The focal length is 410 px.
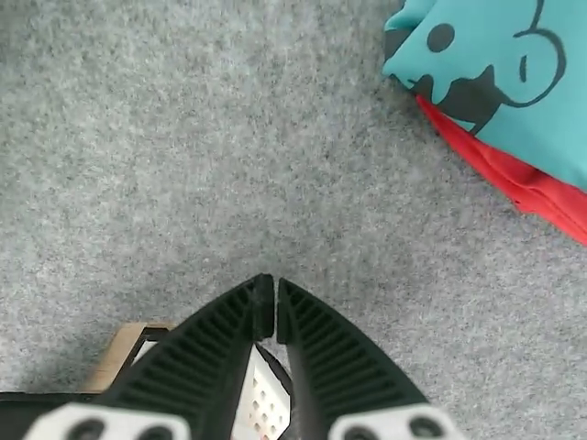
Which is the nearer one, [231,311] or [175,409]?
[175,409]

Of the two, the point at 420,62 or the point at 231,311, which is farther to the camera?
the point at 420,62

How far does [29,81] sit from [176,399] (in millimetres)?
185

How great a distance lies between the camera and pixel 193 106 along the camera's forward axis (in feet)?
0.661

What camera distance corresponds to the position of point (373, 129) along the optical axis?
207 mm

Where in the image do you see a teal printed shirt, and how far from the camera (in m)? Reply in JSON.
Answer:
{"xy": [495, 82], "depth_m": 0.162}

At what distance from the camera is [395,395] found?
3.29 inches

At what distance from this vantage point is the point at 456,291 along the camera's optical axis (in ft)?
0.785

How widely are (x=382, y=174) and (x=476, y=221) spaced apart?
5.9cm

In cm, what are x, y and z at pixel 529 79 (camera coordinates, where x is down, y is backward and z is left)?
(-5.4, -16.0, -8.7)

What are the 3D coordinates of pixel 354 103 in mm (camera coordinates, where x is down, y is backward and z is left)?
(-57, -202, -25)

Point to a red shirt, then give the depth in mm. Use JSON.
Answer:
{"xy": [541, 196], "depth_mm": 195}

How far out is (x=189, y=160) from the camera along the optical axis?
0.691 ft

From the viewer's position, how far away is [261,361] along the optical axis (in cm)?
24.7

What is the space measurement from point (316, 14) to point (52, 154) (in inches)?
5.77

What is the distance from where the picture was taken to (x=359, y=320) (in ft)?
0.805

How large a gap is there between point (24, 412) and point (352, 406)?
0.262 meters

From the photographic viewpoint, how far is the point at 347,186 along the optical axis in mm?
217

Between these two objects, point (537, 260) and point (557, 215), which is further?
point (537, 260)
